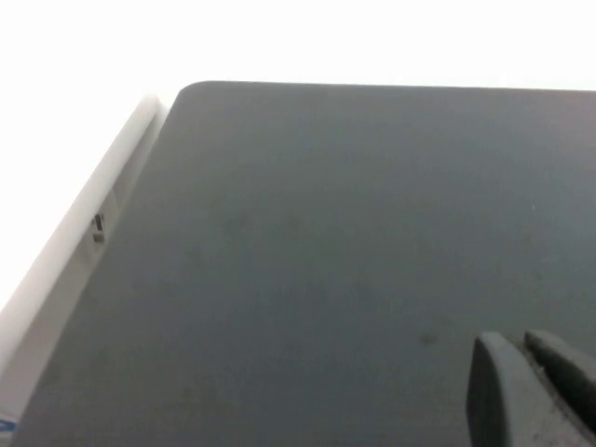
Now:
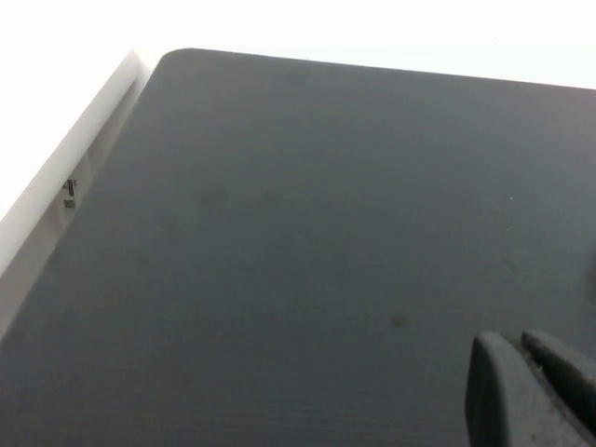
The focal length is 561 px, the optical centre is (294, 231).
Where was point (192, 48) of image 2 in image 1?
[209, 81]
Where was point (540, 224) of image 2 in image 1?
[564, 234]
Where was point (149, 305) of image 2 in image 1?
[178, 337]
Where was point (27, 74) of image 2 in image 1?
[52, 117]
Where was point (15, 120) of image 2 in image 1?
[43, 163]
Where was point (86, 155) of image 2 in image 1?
[112, 192]
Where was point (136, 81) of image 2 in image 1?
[155, 117]
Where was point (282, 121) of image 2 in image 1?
[299, 146]
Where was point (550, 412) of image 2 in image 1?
on the gripper
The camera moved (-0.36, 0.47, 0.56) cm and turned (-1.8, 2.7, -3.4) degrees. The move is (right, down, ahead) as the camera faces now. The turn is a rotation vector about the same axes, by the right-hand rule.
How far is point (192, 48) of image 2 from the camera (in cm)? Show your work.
Same point in image 1: (209, 81)
Lens distortion: small
With the camera's turn undone = (209, 81) rotated by (1.8, -2.7, 3.4) degrees = (191, 55)
Disparity in y = 55 − 48 = 7 px, too small to triangulate
Estimated depth ≈ 57.9 cm
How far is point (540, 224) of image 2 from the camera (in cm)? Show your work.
Same point in image 1: (564, 234)
Lens distortion: small
With the camera's turn undone = (564, 234) rotated by (1.8, -2.7, 3.4) degrees = (532, 231)
Disparity in x = 532 − 540 = -8 px, too small to triangulate
Estimated depth ≈ 39.1 cm
